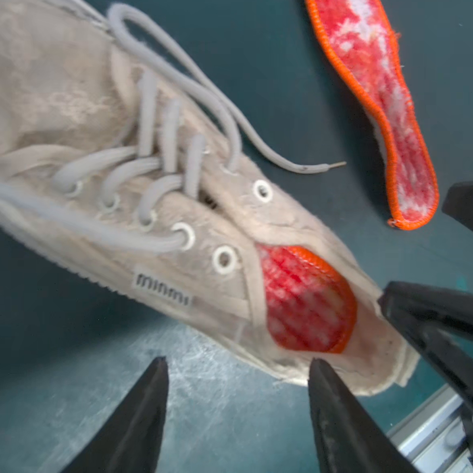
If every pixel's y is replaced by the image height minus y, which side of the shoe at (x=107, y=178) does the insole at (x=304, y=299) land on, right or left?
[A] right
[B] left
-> [A] right
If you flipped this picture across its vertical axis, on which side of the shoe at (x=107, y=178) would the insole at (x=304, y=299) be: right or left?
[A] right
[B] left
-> [B] left
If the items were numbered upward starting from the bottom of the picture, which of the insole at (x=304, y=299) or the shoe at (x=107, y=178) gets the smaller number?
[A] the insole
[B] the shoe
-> [A] the insole
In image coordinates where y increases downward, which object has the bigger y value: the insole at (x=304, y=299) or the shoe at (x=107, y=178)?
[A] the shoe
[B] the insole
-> [B] the insole
